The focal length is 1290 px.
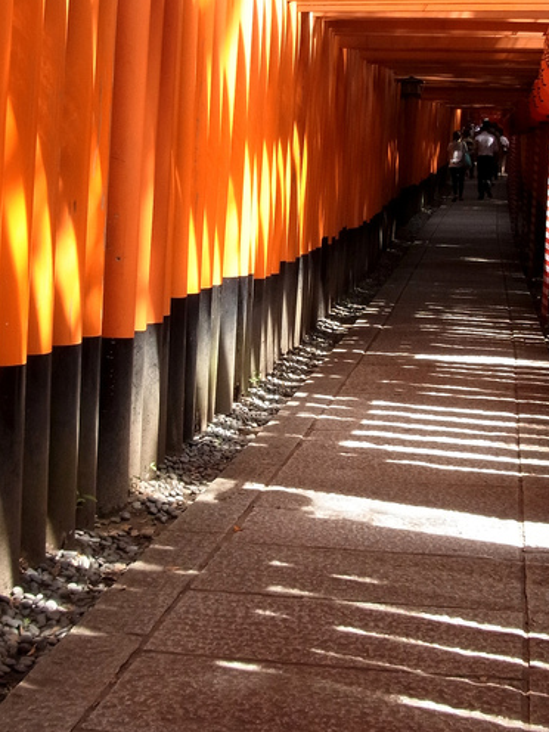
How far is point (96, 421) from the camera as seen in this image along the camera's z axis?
252 inches

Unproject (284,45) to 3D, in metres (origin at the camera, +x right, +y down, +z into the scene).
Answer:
(0.09, -2.93, 11.62)

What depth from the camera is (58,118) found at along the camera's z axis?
5738mm

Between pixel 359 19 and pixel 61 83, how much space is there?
8.45m

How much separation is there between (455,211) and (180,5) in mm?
30936

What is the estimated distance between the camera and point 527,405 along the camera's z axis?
9.66 metres

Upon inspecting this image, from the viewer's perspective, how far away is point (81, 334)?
6207 millimetres

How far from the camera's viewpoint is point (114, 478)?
6652mm

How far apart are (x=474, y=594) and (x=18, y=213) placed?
2404 millimetres

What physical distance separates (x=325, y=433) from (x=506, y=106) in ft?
83.4

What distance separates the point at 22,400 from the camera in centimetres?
533

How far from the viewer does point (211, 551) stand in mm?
5755

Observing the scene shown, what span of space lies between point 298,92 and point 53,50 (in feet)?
23.8

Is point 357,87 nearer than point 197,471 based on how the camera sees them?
No

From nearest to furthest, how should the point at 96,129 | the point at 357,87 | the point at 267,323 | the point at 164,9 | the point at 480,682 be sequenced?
the point at 480,682, the point at 96,129, the point at 164,9, the point at 267,323, the point at 357,87

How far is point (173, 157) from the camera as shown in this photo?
7778 mm

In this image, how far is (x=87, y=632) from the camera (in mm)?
4720

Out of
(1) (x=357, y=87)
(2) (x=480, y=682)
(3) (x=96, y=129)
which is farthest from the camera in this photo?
(1) (x=357, y=87)

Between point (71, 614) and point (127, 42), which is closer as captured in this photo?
point (71, 614)

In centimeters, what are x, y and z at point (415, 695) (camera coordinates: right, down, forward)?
(46, 107, 424)

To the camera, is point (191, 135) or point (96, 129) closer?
point (96, 129)

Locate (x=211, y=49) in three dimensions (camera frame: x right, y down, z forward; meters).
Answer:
(-0.42, -2.13, 8.56)

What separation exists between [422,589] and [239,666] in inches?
44.9
